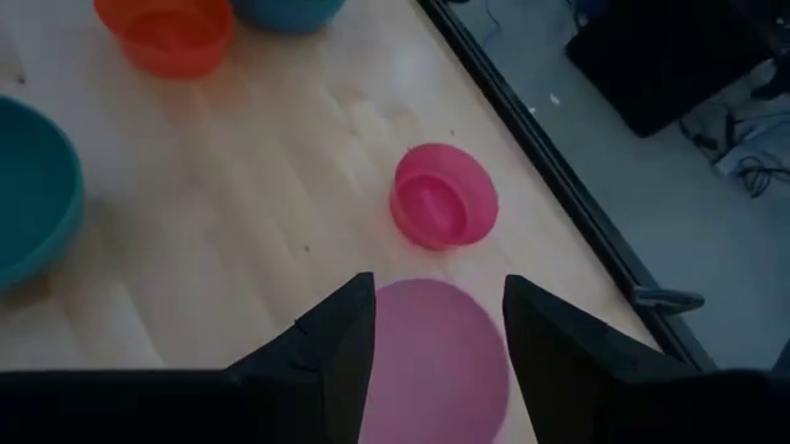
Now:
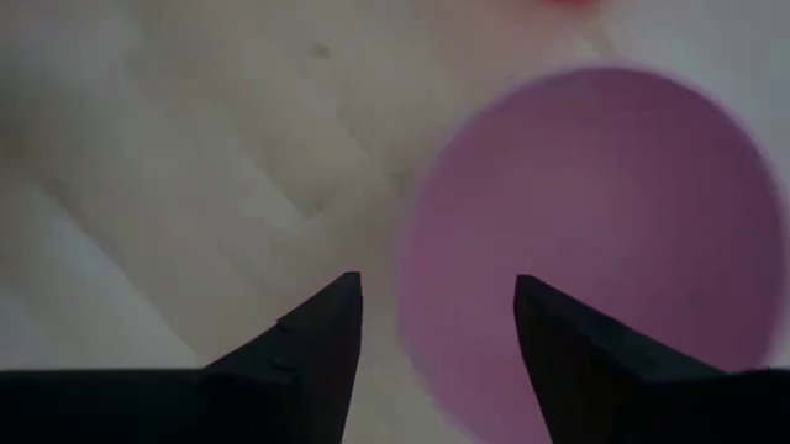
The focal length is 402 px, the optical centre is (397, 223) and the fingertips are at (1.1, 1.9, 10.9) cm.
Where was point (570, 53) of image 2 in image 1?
[430, 273]
